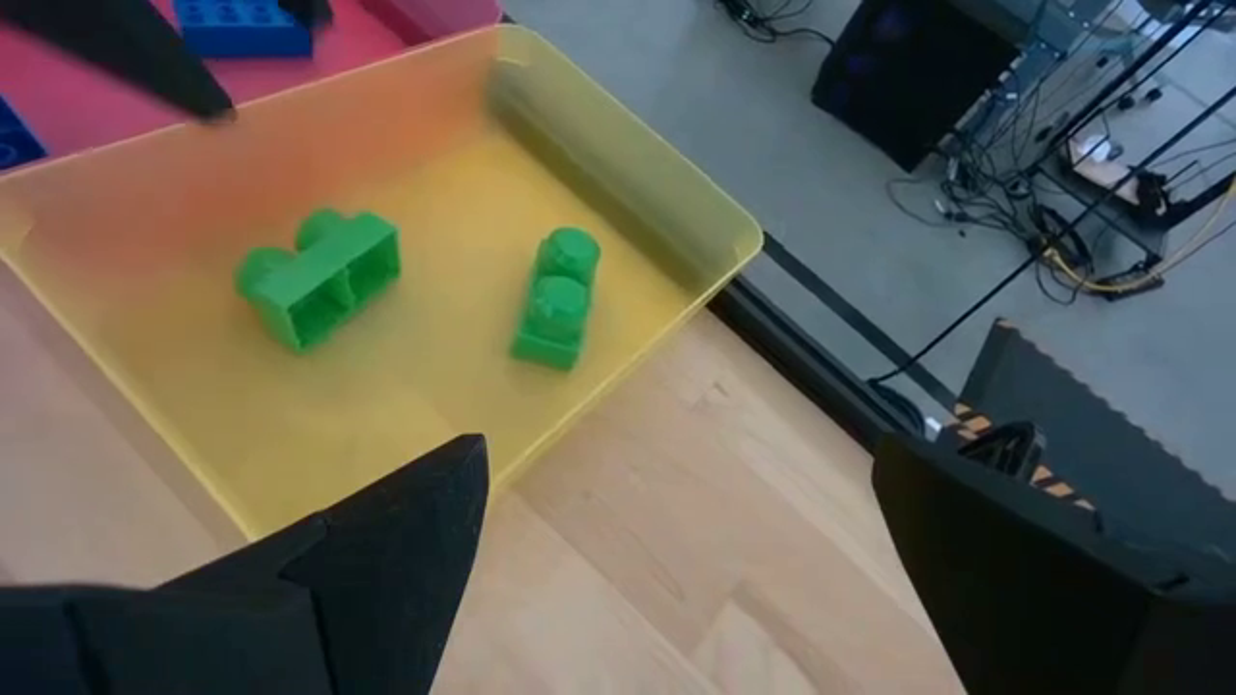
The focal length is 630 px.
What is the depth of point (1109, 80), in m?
2.561
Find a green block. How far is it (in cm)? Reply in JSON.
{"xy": [306, 288], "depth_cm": 24.9}
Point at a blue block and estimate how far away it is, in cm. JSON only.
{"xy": [228, 27], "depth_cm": 32.5}
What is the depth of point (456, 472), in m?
0.089
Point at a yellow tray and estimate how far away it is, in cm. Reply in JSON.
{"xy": [466, 138], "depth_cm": 36.0}
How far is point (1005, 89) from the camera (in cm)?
207.0
